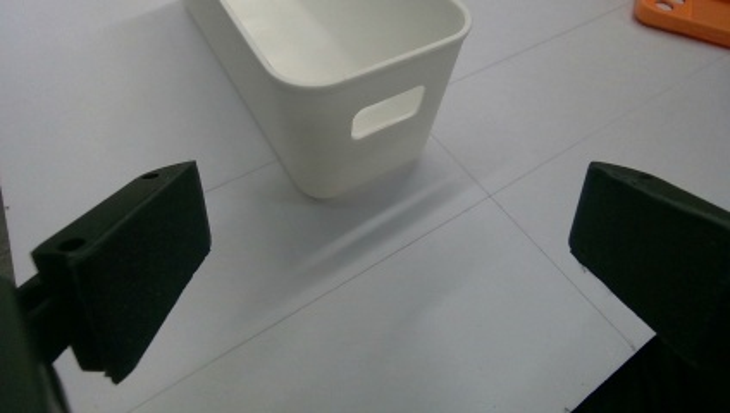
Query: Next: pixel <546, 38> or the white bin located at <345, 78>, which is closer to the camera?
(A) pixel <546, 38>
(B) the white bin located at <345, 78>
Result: B
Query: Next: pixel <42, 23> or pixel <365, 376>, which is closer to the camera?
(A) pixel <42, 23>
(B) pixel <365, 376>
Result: B
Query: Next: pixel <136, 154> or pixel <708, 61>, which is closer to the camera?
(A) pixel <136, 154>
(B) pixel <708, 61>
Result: A
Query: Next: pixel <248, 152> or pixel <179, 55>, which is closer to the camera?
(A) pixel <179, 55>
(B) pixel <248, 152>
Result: B
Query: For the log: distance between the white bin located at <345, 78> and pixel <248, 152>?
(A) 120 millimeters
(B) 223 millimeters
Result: A
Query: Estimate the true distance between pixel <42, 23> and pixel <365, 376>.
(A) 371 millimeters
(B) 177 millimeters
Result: A
